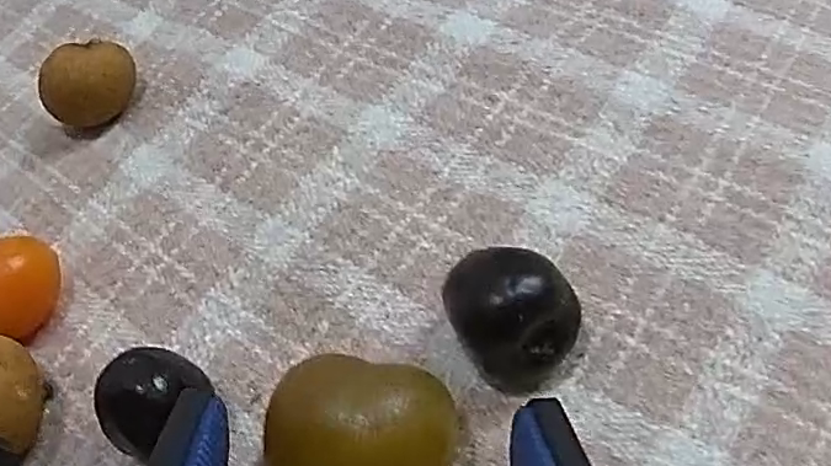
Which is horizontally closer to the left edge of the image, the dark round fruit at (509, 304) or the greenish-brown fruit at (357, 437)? the greenish-brown fruit
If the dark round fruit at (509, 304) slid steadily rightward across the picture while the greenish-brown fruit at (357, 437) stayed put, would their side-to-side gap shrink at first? no
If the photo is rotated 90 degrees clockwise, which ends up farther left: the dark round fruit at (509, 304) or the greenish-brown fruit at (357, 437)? the greenish-brown fruit
